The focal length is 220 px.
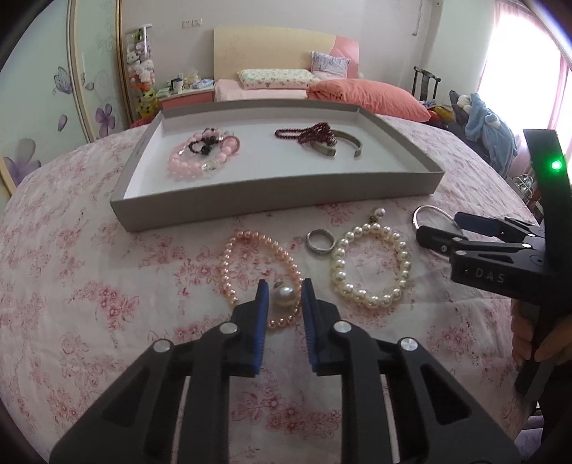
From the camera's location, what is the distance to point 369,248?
161 mm

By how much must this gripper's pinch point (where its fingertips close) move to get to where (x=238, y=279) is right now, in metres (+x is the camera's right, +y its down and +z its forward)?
(-0.029, -0.005, 0.005)

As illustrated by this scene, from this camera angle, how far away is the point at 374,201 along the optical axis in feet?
0.643

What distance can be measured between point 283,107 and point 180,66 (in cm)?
196.1

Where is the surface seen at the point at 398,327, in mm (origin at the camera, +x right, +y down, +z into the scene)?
(74, 62, 120)

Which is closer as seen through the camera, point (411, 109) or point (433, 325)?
point (433, 325)

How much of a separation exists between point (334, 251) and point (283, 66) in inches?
86.50

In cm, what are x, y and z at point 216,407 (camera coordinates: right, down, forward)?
(-1.8, 4.5, 4.1)

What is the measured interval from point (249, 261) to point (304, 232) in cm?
4.7

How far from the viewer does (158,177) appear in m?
0.194

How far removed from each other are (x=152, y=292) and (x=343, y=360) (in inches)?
4.75

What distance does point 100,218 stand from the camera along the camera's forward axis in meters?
0.154

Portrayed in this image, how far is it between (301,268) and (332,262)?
0.87 inches

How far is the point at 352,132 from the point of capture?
0.989 ft

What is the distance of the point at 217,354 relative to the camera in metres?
0.061

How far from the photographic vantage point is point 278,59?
159.0 cm

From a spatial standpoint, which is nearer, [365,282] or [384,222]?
[365,282]

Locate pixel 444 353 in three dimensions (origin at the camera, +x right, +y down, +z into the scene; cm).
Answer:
(11.2, 8.4, 10.5)

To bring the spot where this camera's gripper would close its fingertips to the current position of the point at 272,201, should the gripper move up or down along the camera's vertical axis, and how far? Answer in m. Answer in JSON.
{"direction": "up", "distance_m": 0.059}

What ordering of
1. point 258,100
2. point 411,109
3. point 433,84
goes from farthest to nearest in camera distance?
point 433,84 → point 411,109 → point 258,100

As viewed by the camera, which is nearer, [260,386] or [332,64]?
[260,386]

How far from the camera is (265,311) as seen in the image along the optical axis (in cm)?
9.2

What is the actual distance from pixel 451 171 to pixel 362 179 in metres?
0.248

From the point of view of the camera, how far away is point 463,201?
8.86 inches

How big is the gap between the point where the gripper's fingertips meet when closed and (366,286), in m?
0.056

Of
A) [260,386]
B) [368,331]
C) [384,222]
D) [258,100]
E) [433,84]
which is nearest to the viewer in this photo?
[260,386]

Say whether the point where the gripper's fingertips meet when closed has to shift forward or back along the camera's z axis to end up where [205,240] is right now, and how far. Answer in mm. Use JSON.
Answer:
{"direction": "forward", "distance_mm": 22}
